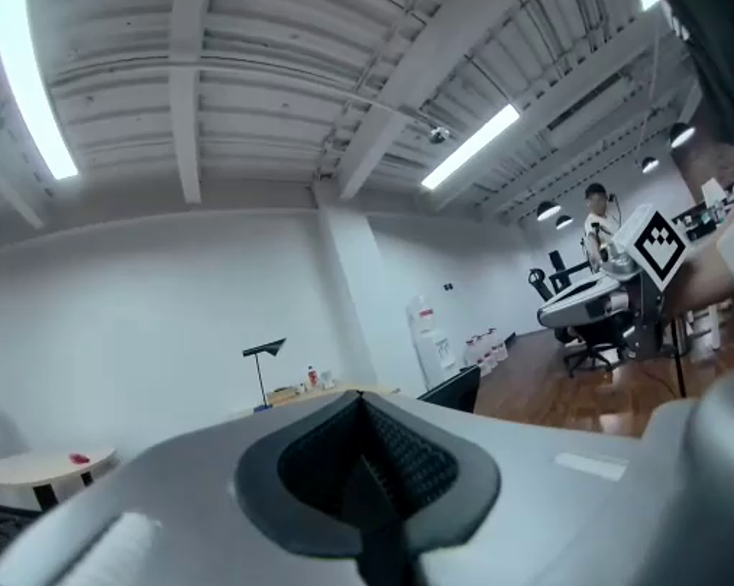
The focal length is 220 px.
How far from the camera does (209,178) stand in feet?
5.95

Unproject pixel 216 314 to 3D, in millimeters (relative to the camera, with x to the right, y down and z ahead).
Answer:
(-1331, 205, 1687)

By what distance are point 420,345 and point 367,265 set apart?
1.17 m

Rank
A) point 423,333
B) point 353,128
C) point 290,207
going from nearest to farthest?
point 353,128
point 290,207
point 423,333

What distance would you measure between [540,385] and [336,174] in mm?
3351

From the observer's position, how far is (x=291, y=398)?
5.472 feet

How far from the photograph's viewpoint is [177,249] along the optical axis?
160.4 centimetres

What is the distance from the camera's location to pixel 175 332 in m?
1.46

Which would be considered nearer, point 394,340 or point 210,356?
point 210,356

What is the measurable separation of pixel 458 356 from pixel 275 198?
128.18 inches

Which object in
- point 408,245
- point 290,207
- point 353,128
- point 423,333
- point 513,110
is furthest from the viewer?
point 408,245

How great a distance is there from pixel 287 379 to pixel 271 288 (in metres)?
0.89

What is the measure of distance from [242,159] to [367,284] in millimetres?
1851

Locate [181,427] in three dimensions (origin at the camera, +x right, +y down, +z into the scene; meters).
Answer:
(-1.490, 1.126, 1.279)

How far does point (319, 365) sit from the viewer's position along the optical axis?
6.766 ft

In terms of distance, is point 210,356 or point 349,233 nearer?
point 210,356

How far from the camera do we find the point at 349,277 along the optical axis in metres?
2.23

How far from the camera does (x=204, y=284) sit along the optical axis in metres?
1.69

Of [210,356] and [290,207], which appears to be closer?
[210,356]

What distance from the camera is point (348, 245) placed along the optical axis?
2.35 meters

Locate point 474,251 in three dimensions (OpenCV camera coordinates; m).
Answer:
(2.226, -0.855, 4.220)

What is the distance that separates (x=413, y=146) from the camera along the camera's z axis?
7.996 ft

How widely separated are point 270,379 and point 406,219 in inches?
115.03
